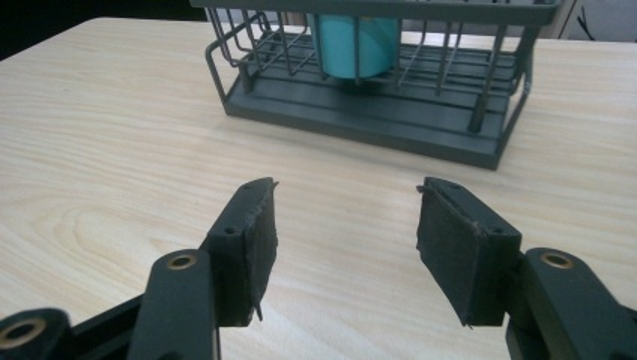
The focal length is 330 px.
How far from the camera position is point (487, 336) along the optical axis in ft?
0.501

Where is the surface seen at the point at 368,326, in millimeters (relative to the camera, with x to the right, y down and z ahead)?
(25, 73, 162)

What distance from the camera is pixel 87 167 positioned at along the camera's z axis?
274 mm

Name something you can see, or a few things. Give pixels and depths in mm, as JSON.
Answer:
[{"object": "rack", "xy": [391, 119], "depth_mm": 245}, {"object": "cup", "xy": [340, 50], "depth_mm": 225}]

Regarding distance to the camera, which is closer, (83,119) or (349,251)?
(349,251)

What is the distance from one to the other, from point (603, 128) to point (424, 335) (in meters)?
0.217

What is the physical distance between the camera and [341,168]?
240mm

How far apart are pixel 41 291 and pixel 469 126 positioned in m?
0.293

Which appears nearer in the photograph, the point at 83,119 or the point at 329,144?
the point at 329,144

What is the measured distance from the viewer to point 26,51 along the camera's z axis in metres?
0.475

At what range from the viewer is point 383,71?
23.8 cm

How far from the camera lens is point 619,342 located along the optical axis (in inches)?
1.86

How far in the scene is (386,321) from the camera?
0.162 m

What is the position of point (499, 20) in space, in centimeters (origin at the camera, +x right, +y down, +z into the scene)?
(9.2, -8.1, 16.4)

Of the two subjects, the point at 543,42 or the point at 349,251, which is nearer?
the point at 349,251

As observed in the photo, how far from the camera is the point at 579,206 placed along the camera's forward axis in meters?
0.198

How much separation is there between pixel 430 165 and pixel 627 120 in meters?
0.158

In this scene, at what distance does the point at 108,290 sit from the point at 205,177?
0.315 feet
